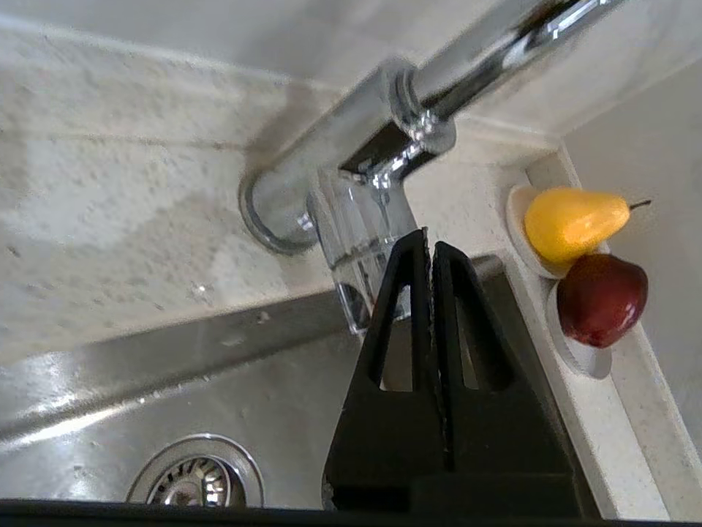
- What's nearer the camera in this picture, the surface at (486, 413) or the surface at (627, 481)?
- The surface at (486, 413).
- Tell me how far into the scene the surface at (226, 296) sits, measured from the camera.
- 23.7cm.
- Estimate how far from the lens the surface at (623, 372) is.
- 46.9cm.
- What's the camera depth reading for the surface at (222, 463)?
- 41.0cm.
- Depth to the surface at (470, 134), please.
- 40.6cm.
- What's the range from the camera to the surface at (638, 286)?
- 40.8cm.
